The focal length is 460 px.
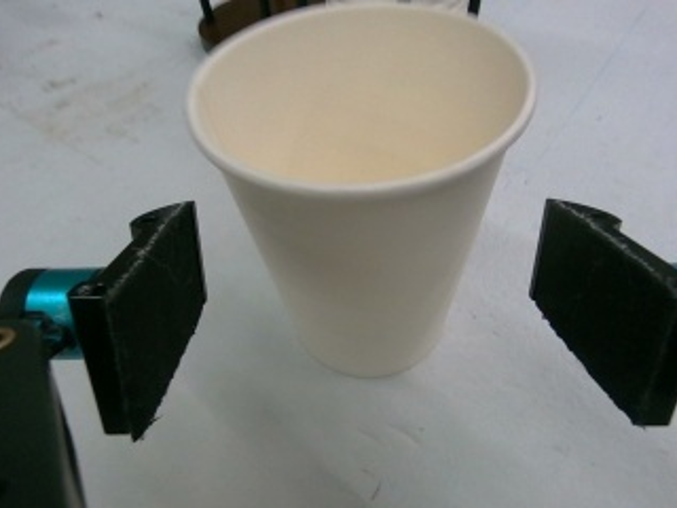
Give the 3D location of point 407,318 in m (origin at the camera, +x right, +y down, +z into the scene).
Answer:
(0.018, 0.017, 0.124)

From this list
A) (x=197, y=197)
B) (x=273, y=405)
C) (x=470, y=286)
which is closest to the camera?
(x=273, y=405)

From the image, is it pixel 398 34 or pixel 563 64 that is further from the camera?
pixel 563 64

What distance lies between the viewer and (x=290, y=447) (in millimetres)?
135

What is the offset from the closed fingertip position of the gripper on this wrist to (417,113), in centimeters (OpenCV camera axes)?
(1.6, -4.7, 2.0)

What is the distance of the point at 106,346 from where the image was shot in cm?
6.8

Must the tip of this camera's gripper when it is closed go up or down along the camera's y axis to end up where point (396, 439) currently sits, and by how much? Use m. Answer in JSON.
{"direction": "down", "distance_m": 0.048}

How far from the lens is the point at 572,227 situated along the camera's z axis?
3.54 inches

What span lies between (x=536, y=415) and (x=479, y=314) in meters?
0.04

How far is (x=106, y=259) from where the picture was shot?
19.0 centimetres

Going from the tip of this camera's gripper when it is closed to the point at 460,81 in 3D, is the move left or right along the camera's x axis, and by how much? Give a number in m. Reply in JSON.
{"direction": "right", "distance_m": 0.025}

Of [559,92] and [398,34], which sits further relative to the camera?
[559,92]

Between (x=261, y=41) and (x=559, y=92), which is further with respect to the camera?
(x=559, y=92)

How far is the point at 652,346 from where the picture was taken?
0.230 feet

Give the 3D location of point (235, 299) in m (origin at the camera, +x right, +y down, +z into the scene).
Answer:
(-0.038, 0.017, 0.172)

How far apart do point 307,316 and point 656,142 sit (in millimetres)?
192

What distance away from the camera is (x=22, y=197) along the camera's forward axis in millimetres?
221

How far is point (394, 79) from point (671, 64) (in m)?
0.22

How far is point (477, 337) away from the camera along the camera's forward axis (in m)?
0.15

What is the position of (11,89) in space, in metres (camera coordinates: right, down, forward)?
(-0.216, -0.108, 0.298)

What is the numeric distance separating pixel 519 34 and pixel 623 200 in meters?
0.16

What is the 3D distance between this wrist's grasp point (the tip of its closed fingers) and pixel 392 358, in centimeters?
3.7

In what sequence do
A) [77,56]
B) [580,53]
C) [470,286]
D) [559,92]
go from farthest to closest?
[77,56] → [580,53] → [559,92] → [470,286]

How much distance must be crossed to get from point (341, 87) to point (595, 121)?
164mm

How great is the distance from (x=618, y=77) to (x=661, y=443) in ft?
0.68

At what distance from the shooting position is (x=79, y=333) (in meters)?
0.07

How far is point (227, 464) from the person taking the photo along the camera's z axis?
0.13 metres
